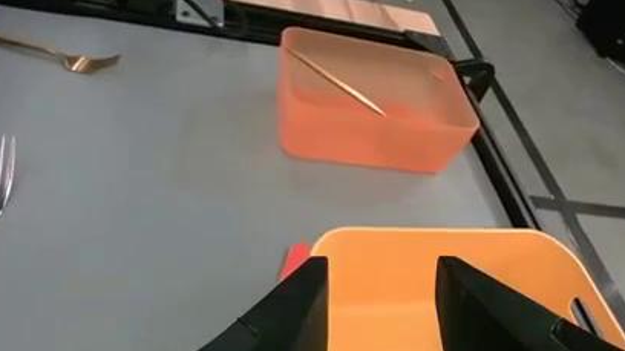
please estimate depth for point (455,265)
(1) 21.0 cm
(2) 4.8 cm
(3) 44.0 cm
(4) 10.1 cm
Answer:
4
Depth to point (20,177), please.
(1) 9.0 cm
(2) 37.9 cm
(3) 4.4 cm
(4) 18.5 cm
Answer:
2
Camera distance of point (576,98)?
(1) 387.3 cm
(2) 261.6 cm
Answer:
2
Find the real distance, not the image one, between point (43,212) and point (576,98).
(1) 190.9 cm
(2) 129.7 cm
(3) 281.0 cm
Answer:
3
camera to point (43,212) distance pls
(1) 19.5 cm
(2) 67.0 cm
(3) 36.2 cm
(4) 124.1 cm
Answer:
3
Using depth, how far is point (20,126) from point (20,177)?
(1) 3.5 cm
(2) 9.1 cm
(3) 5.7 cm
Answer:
3
